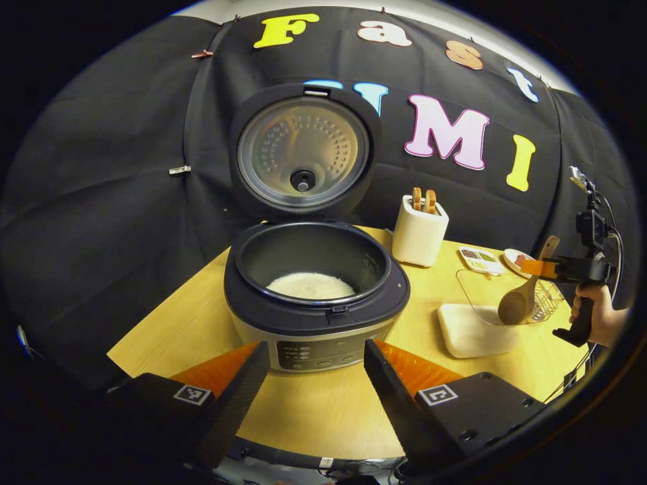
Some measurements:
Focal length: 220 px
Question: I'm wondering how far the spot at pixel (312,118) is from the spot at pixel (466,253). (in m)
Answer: ~0.648 meters

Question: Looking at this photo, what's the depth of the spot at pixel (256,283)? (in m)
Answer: Looks like 0.211 meters.

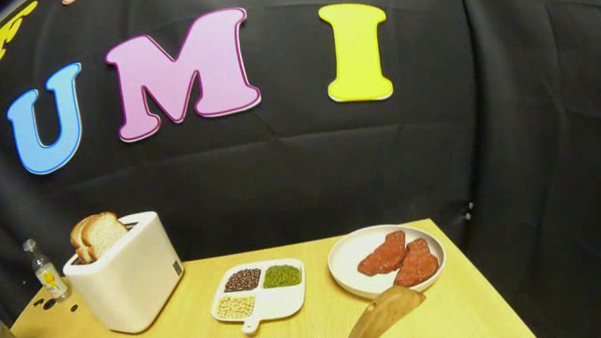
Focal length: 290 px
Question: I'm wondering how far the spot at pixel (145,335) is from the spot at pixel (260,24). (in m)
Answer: ~0.760 meters

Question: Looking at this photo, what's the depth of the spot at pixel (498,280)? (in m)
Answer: Looks like 0.691 meters.

